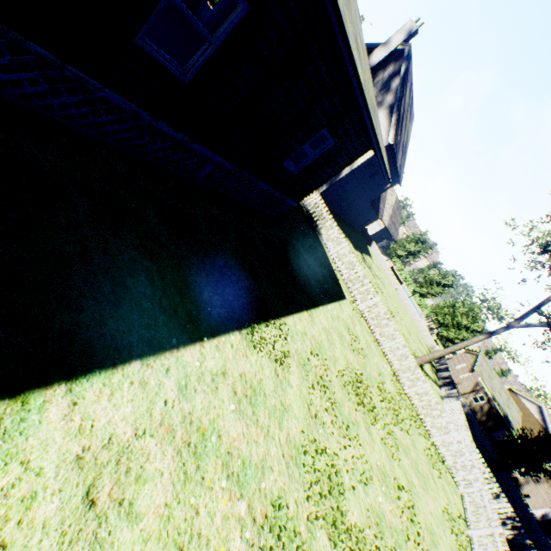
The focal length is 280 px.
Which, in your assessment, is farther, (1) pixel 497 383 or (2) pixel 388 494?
(1) pixel 497 383

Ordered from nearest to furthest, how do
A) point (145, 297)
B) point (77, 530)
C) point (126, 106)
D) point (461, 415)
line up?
point (77, 530) → point (145, 297) → point (126, 106) → point (461, 415)

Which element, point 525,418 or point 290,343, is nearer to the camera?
point 290,343

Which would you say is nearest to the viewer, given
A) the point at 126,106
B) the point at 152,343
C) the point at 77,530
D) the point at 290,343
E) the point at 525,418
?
the point at 77,530

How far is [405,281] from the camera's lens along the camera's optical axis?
229 ft

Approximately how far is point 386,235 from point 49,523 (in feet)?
191

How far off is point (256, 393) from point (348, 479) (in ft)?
11.1

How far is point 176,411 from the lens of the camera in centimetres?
388

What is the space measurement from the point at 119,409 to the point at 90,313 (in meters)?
1.27

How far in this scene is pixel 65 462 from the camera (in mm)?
2697

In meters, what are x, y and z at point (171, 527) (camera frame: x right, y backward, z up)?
(-1.18, -3.13, -2.86)

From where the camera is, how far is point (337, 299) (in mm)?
13391

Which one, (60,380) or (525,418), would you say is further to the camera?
(525,418)

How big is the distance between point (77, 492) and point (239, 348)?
328 cm

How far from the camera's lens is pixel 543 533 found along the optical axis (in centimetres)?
2431

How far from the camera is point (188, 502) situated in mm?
3404

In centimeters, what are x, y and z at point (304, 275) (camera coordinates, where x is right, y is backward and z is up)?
(117, -1115, -2)

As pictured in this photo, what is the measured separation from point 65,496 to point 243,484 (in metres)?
2.41

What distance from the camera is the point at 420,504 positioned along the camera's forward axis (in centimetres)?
899

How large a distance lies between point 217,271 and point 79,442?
403 centimetres

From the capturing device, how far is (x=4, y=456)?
94.6 inches

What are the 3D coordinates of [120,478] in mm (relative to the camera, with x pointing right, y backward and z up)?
(-1675, -2986, -2198)

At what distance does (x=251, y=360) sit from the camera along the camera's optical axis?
5777mm
